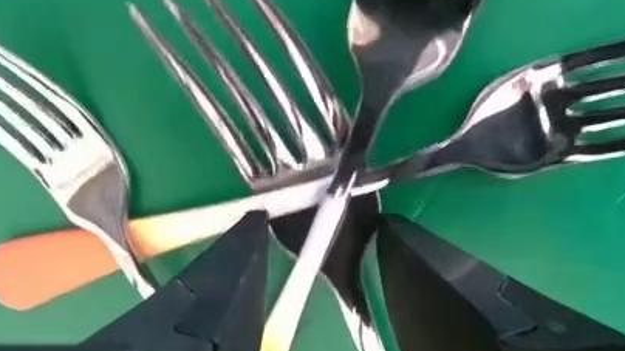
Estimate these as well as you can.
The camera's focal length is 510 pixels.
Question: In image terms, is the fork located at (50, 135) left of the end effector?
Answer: Yes.

